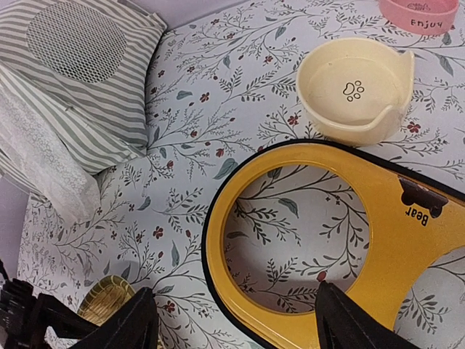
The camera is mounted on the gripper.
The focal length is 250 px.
**Determine whether a 0.1m forward translation of the gripper moves the fingertips beyond the point level with the pink bowl at pixel <425, 17>. Format: JSON**
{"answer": false}

**To place the yellow stand at pixel <417, 221> at the pink bowl at pixel <425, 17>, would a person move it down or up in the picture? Format: JSON**
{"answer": "up"}

**left or right: which way should the pink bowl at pixel <425, 17> move to be centred horizontally in the shot? Format: JSON**
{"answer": "left"}

**State which way the yellow stand at pixel <417, 221> must move sideways for it to be horizontally centred in the photo. Format: JSON**
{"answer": "left"}

